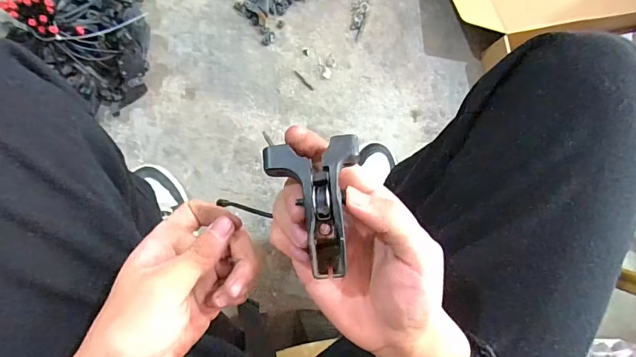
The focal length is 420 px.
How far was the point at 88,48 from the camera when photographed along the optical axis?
2.218ft

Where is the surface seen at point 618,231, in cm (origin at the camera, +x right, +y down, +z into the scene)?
(21.7, 3.9, 30.0)

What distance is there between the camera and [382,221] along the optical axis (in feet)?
0.691

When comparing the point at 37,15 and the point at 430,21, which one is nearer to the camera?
the point at 37,15

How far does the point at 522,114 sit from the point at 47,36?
621 millimetres

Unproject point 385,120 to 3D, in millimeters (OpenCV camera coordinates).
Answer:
(128, -109, 796)

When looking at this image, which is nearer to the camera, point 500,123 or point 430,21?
point 500,123

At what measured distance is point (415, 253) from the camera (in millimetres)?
214

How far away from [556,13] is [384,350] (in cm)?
81.9

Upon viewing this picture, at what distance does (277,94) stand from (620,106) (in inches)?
22.44

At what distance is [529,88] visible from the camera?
32.3 centimetres

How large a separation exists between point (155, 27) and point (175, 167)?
25.4cm

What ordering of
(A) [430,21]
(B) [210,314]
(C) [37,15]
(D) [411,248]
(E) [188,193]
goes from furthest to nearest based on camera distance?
(A) [430,21], (E) [188,193], (C) [37,15], (B) [210,314], (D) [411,248]

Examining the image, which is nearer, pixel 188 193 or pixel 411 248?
pixel 411 248

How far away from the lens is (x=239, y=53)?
0.772 metres

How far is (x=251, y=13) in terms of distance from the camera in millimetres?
765

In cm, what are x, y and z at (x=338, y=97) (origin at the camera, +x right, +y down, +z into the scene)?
(3.7, -15.2, 78.5)

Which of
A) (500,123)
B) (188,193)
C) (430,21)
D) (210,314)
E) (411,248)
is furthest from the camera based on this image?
(430,21)

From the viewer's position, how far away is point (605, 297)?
31.4cm

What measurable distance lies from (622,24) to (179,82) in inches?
33.73

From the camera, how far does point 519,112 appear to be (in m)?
0.326

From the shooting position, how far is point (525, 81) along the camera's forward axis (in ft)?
1.073

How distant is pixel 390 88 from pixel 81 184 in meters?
0.618
